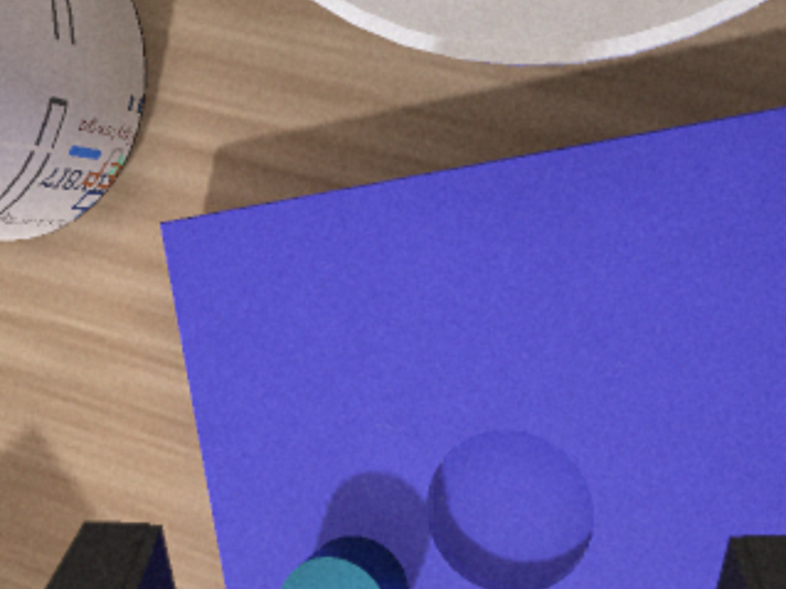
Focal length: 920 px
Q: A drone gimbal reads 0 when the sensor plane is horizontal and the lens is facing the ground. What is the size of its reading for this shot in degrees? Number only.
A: 17
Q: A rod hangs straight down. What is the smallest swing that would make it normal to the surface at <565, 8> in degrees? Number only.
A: 45
